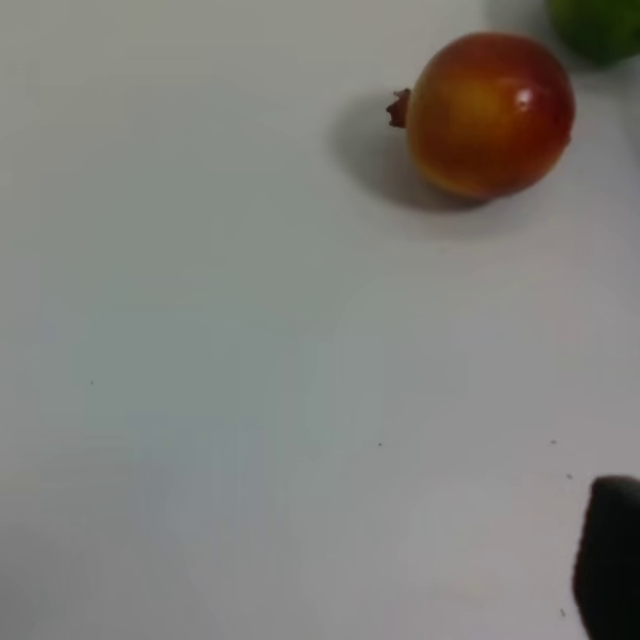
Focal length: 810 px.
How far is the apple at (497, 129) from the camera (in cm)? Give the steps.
Actual size ≈ 8.0 cm
Opposite edges: (447, 46), (530, 185)
Apparent size = √((530 - 447)² + (185 - 46)²) = 162 px
Depth = focal length × actual size / apparent size = 810 × 8.0 / 162 = 40.0 cm
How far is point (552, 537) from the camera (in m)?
0.347
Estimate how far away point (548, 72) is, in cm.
39.2
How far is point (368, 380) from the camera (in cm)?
39.2
